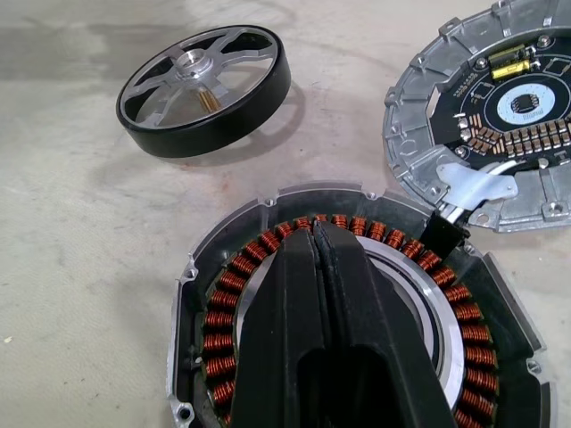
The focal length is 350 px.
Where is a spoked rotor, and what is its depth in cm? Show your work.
Pixel: (219, 125)
Edge pixels: (127, 131), (284, 52)
Span in the image = √((284 − 127)² + (131 − 52)²) = 176 px
Physical span ≈ 7.5 cm
Distance = focal length × physical span / span in the image = 350 × 7.5 / 176 = 14.9 cm
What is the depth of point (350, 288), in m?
0.07
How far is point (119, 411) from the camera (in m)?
0.10
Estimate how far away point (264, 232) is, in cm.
11.5
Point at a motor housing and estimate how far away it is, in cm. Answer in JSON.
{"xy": [222, 332], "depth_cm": 9.5}
